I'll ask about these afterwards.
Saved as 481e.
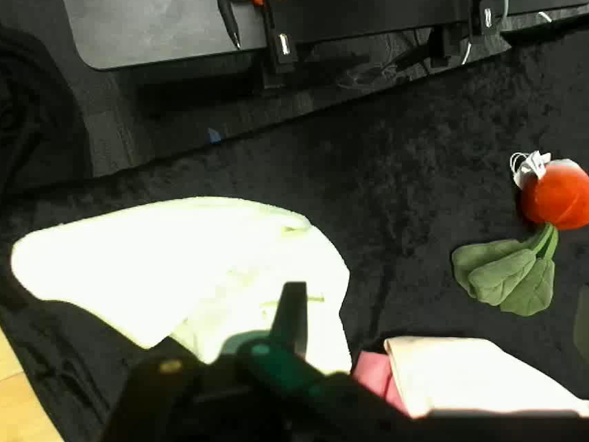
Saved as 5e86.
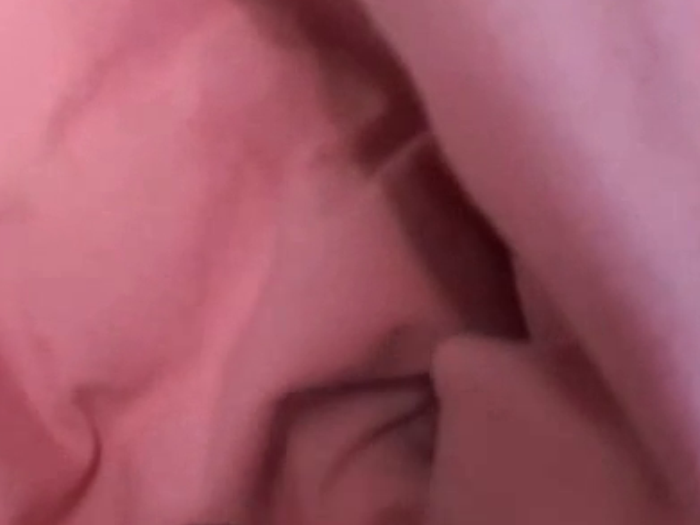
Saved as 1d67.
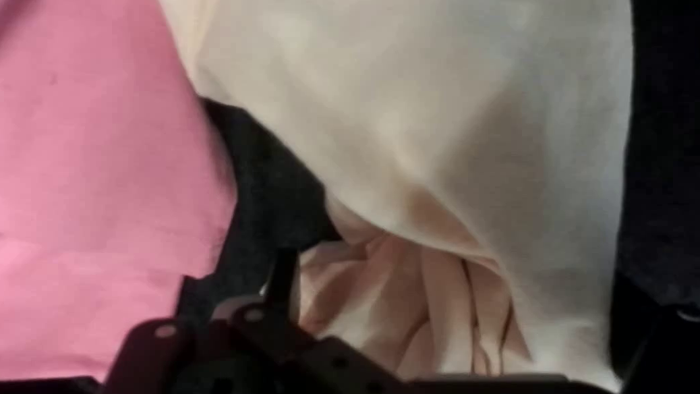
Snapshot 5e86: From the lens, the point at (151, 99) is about 7.3 in away.
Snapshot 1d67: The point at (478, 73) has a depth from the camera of 4.8 in.
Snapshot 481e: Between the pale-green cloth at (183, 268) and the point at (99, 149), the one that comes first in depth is the pale-green cloth at (183, 268).
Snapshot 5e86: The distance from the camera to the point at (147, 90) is 7.3 in.
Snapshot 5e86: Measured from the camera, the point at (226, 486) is 7.0 in away.
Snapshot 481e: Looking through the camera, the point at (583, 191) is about 19.7 in away.
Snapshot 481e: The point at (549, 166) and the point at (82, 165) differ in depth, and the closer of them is the point at (549, 166).
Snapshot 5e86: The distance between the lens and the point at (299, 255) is 7.1 in.
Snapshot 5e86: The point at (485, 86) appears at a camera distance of 6.0 in.
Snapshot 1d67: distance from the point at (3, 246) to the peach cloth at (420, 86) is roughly 6.7 in
